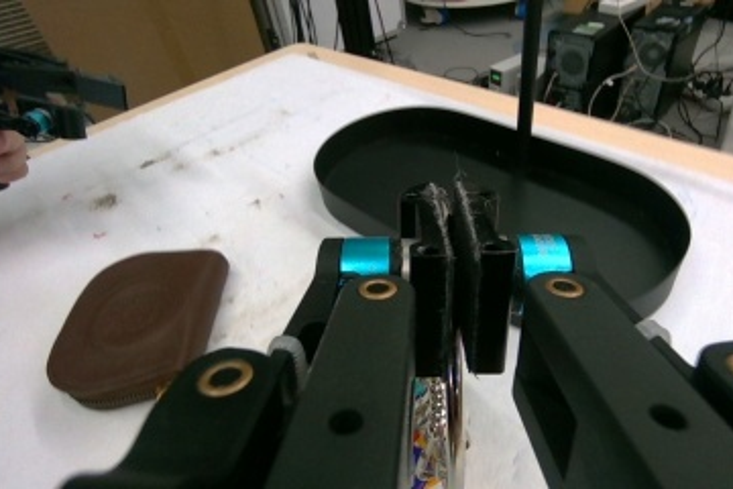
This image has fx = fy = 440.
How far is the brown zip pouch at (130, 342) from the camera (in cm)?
26.4
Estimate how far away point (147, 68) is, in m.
1.671
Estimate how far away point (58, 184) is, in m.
0.454
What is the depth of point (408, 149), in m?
0.426
